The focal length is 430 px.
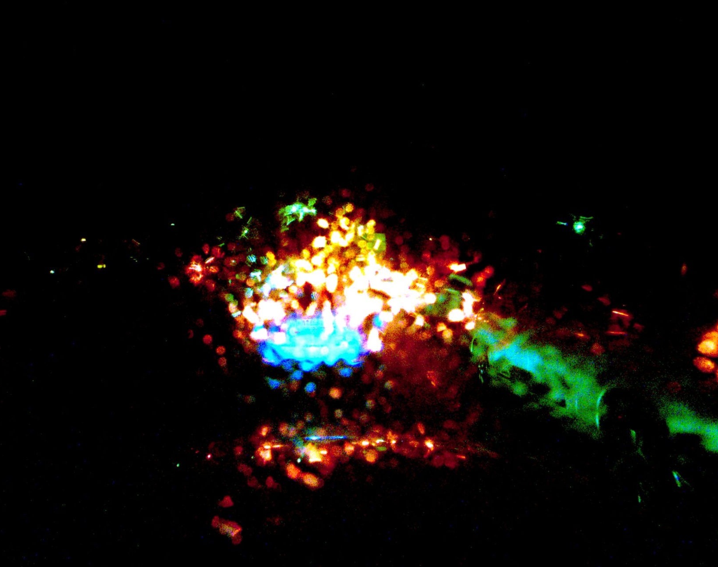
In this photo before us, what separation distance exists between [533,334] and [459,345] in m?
5.56

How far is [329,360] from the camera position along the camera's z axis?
18.4 ft

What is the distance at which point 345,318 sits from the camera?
18.9 ft

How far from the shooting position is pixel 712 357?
2.28m

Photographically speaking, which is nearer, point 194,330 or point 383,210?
point 194,330

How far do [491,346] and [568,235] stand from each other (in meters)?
1.89

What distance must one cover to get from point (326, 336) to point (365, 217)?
44799 mm

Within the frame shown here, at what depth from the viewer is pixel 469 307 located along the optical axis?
32.6 ft

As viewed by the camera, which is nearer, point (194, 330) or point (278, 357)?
point (278, 357)

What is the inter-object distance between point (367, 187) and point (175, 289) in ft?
95.7

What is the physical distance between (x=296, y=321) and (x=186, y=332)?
23.1ft

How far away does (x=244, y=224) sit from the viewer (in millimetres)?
15077

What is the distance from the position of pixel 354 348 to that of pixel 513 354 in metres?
2.06

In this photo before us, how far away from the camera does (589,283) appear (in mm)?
3386

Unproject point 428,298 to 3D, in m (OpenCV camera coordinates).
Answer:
(1.58, 0.34, 9.96)

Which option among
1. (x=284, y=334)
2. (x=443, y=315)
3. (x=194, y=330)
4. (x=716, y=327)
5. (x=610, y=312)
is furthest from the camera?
(x=194, y=330)

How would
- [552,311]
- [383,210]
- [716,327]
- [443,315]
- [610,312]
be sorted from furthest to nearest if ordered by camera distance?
[383,210] > [443,315] > [552,311] > [610,312] > [716,327]

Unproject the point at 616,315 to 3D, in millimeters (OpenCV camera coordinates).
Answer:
(1714, 211, 2972)

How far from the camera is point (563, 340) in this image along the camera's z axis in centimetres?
358

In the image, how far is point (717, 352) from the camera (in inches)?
89.3

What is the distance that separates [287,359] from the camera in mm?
5686

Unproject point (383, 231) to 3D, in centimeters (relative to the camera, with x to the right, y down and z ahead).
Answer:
(281, -597, 5007)

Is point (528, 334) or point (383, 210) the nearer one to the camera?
point (528, 334)
